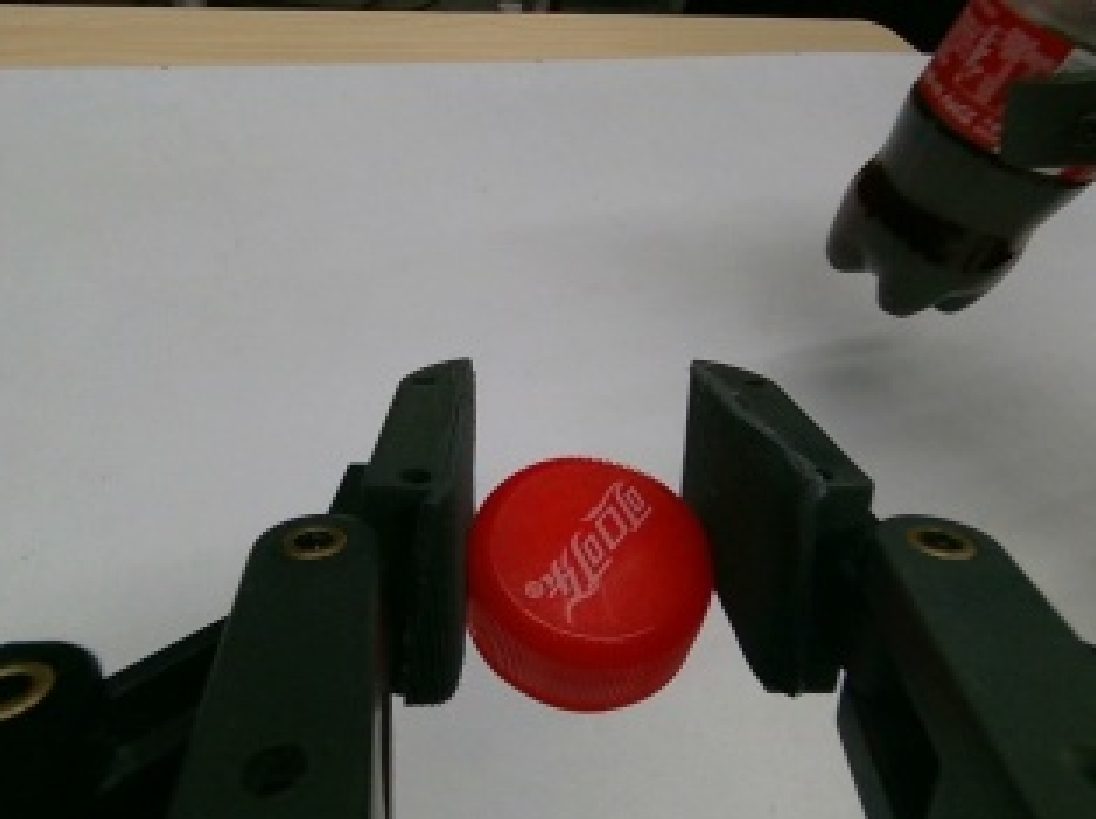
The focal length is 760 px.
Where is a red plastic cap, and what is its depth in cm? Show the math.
Position in the image: (590, 582)
Edges: (585, 709), (596, 461)
Size in pixels = √((596 − 585)² + (709 − 461)²) = 248 px
True size ≈ 3.0 cm
Distance = focal length × true size / size in pixels = 760 × 3.0 / 248 = 9.2 cm
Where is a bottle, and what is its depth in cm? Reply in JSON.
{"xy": [950, 173], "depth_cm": 24.5}
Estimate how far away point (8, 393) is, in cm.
22.9
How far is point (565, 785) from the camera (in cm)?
19.9
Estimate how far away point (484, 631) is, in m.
0.091
